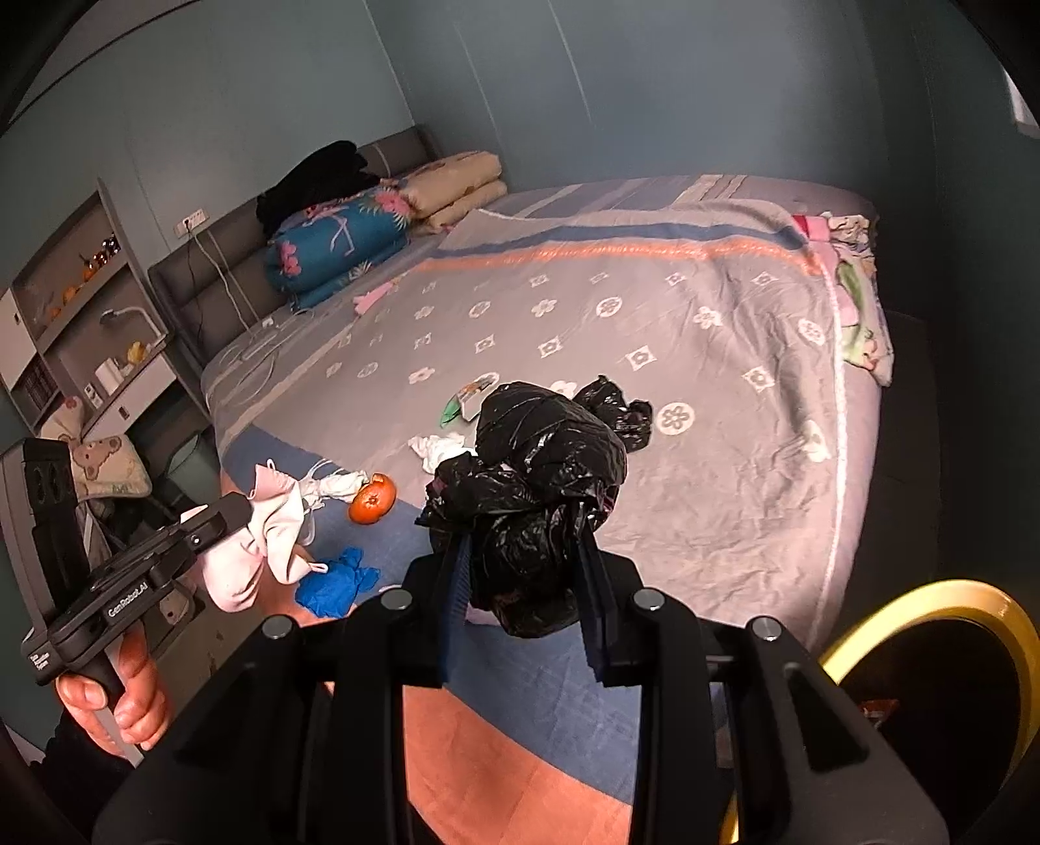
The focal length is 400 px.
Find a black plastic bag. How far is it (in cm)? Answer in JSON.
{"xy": [546, 470], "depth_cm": 11.1}
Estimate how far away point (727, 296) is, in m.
0.522
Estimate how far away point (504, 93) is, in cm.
152.5
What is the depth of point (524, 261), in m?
0.875
